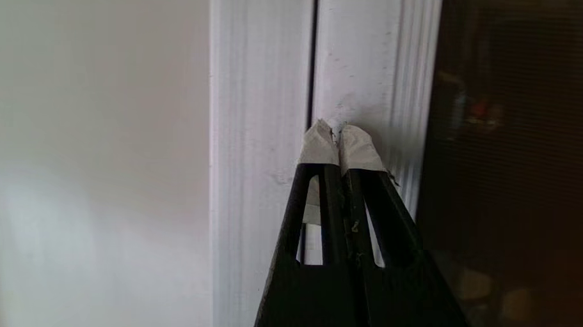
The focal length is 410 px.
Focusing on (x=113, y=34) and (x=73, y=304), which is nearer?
(x=113, y=34)

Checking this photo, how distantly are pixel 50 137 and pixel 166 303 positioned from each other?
0.762 ft

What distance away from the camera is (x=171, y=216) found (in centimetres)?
42.7

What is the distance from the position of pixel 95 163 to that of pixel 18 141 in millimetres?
136

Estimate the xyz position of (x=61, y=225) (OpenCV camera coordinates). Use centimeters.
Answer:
(-28.5, 7.6, 52.0)

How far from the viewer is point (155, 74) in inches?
15.08

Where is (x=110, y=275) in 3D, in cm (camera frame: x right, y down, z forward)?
(-21.6, 13.3, 50.1)

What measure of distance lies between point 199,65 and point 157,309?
0.289 m

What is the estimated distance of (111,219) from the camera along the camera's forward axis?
1.554 ft

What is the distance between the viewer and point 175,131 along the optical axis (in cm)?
39.3

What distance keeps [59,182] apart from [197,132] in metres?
0.229

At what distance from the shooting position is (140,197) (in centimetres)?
44.0

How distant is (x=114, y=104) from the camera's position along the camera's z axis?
1.378 feet

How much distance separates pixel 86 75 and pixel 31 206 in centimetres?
22.2

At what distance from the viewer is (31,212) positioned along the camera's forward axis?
0.543 metres

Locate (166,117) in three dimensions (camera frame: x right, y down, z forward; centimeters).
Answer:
(-11.7, -4.4, 39.3)

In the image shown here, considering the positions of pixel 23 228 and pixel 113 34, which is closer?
pixel 113 34

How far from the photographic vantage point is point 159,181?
1.384ft

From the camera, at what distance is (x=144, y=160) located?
423mm

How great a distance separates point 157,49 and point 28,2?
18.4 centimetres
